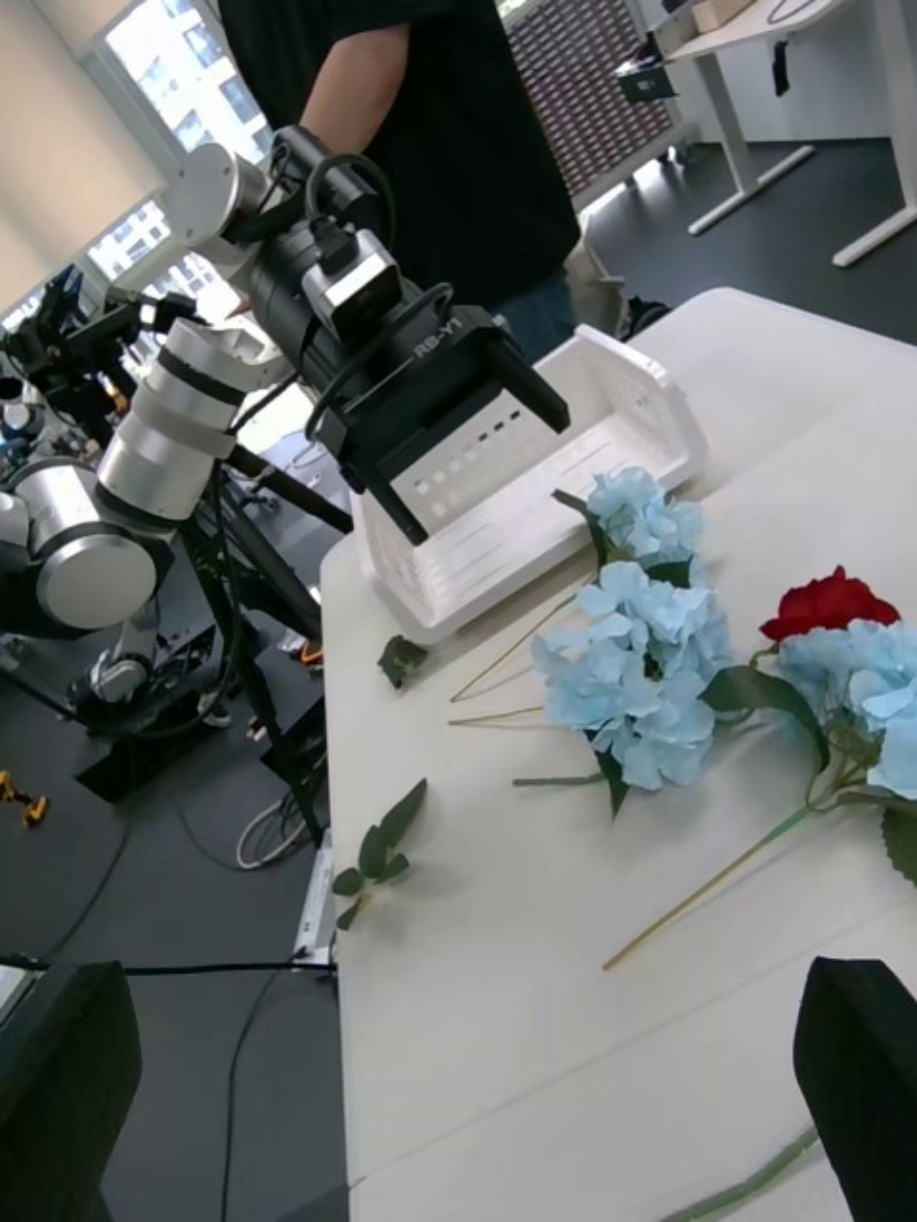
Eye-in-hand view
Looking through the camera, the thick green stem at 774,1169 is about 35.9 cm away.
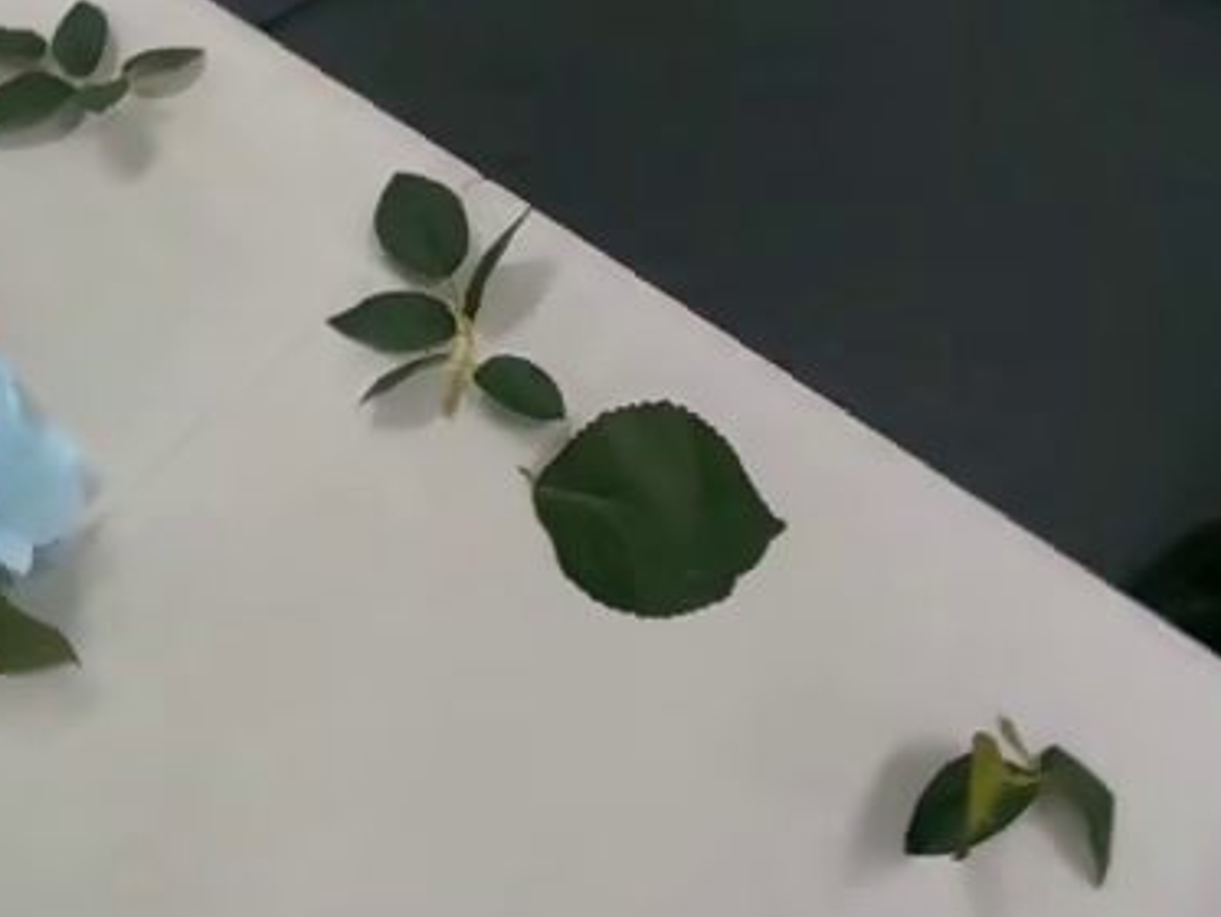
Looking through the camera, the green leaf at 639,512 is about 53.4 cm away.
